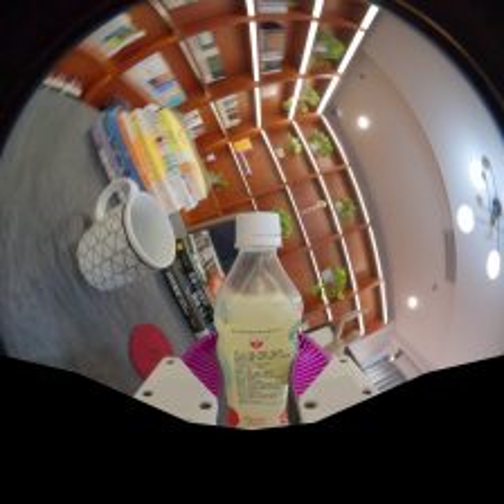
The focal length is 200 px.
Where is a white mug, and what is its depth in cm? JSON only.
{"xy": [124, 235], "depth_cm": 13.4}
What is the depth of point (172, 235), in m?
0.208
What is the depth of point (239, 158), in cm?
238.1
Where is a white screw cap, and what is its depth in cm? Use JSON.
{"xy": [262, 228], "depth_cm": 10.6}
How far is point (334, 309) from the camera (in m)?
2.615
